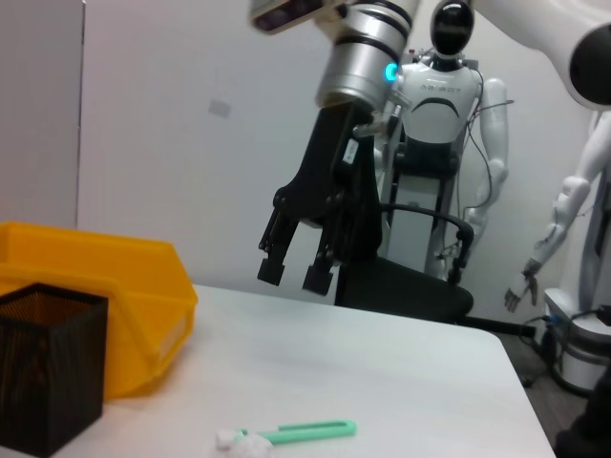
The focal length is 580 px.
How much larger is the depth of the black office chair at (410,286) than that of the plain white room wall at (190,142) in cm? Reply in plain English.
The black office chair at (410,286) is farther by 103 cm.
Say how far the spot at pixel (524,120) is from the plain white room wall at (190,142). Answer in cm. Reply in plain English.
They're about 217 cm apart.
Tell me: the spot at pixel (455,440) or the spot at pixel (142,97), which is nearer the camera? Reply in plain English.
The spot at pixel (455,440) sits closer.
